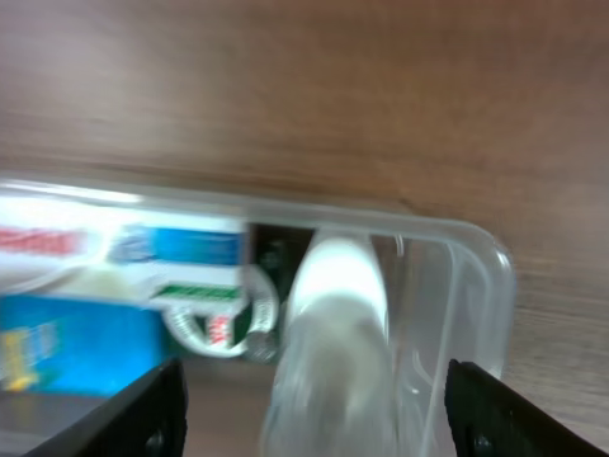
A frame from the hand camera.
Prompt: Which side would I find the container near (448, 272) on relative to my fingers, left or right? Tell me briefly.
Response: Right, no doubt.

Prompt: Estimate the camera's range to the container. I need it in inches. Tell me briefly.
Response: That's 9 inches.

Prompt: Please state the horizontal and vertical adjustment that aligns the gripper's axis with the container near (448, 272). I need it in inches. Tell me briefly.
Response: Shift 3 inches to the right and 2 inches down.

